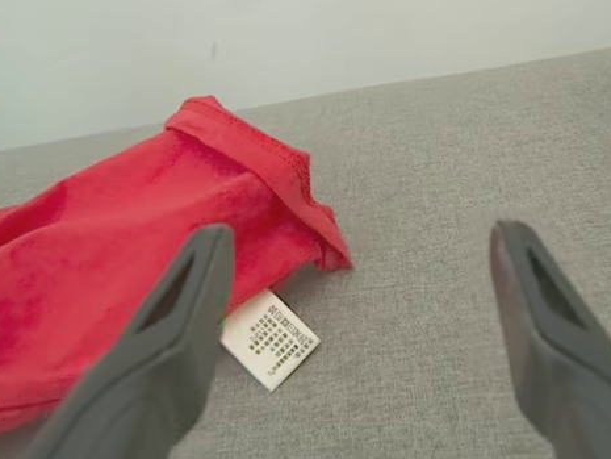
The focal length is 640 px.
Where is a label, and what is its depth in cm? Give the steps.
Location: (268, 339)
Edge pixels: (240, 364), (292, 312)
Span in the image = √((292 - 240)² + (364 - 312)²) = 74 px
Real span ≈ 2.7 cm
Depth = focal length × real span / span in the image = 640 × 2.7 / 74 = 23.4 cm
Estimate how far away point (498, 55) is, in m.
0.632
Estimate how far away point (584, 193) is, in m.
0.296
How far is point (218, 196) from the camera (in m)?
0.246
